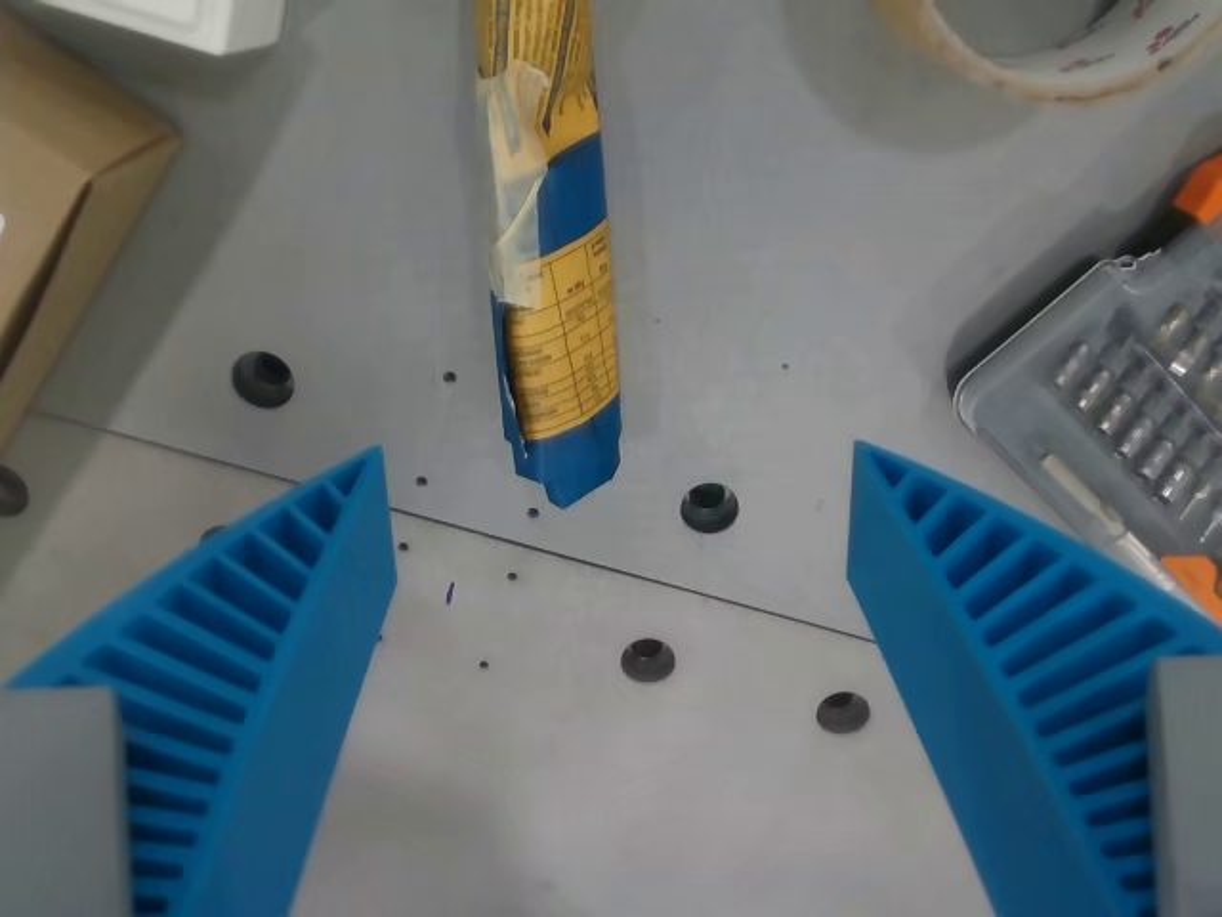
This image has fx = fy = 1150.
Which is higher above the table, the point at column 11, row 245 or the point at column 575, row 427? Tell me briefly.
It's the point at column 11, row 245.
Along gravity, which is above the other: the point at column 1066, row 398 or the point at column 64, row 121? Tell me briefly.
The point at column 64, row 121 is higher.
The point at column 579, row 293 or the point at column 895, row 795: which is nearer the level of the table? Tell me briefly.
It's the point at column 895, row 795.
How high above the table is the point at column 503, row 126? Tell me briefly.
It's 1.4 inches up.
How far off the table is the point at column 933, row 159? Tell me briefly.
It's 0.0 inches up.
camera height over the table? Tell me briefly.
It's 12.6 inches up.
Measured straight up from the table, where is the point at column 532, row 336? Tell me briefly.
Its height is 1.4 inches.
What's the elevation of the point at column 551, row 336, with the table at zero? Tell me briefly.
It's 1.3 inches up.
